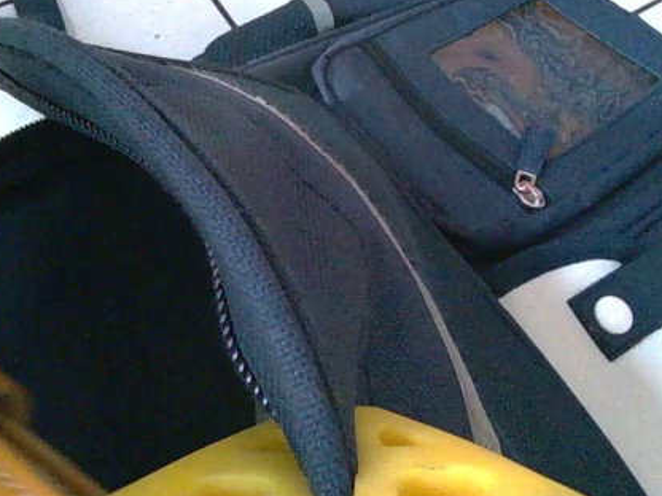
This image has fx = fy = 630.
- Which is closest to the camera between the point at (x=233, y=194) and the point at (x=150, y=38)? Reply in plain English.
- The point at (x=233, y=194) sits closer.
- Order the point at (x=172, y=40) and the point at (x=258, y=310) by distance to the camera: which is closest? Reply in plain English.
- It's the point at (x=258, y=310).
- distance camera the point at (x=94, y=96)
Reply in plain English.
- Its depth is about 8.1 centimetres.
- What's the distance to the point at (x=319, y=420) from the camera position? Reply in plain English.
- About 6.8 centimetres from the camera.
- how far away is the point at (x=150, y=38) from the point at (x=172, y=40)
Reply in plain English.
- Approximately 1.3 centimetres.
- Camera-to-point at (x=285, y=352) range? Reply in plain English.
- I'd say 6.9 centimetres.
